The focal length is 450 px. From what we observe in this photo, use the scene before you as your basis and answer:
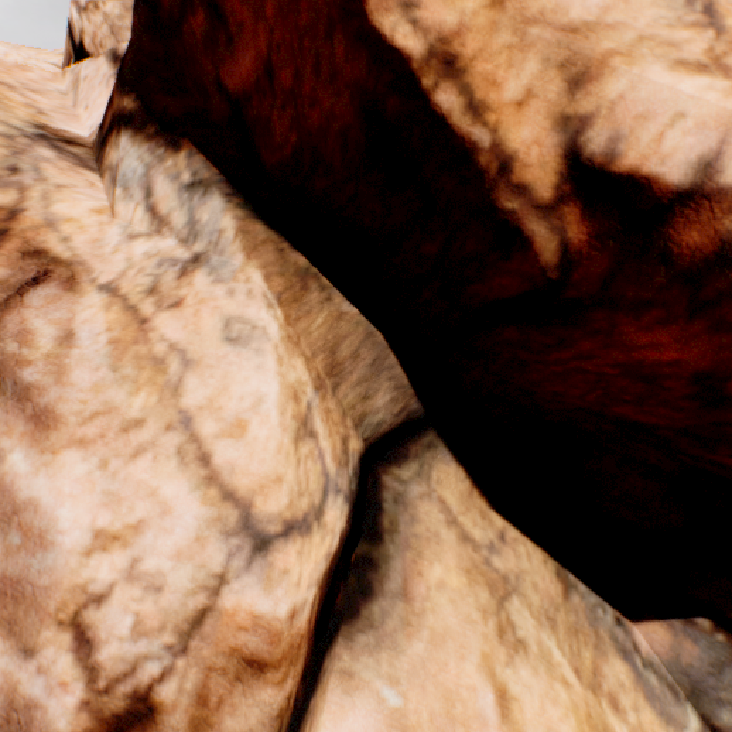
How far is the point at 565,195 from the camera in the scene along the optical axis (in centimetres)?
315

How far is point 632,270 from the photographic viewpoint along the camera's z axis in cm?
315

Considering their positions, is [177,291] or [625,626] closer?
[177,291]

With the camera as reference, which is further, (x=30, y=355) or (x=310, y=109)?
(x=310, y=109)

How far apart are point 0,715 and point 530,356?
4.74 m

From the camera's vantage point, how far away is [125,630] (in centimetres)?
284

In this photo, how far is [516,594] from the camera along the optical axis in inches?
170

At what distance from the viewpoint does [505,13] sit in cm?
299

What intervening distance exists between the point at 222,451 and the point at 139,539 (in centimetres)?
73

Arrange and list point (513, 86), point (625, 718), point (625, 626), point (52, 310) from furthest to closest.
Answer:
1. point (625, 626)
2. point (625, 718)
3. point (52, 310)
4. point (513, 86)

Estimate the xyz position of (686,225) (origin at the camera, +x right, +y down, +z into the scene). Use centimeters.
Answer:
(202, -91, 298)

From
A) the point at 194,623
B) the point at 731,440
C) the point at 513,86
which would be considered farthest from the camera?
the point at 731,440

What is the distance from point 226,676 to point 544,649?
2.72 m

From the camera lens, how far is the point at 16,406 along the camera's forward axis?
3089 mm

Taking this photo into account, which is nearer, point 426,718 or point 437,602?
point 426,718

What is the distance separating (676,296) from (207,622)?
363 cm

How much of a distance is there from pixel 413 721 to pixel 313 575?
1.38m

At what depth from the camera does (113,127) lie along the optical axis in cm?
437

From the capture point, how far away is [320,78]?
3.25 meters

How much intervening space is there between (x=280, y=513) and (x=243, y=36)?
3616 mm

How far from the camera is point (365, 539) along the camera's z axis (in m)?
4.05

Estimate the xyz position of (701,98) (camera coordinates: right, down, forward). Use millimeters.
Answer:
(2026, -1638, 2809)

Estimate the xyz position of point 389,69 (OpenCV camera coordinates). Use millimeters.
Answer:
(153, -2040, 3001)
